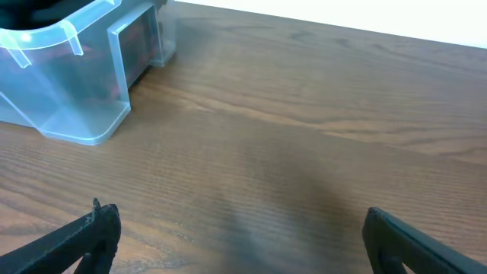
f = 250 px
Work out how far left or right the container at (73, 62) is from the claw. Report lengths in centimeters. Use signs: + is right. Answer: -14.6
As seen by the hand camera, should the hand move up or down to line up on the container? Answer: up
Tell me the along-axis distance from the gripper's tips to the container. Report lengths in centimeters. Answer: 14.6
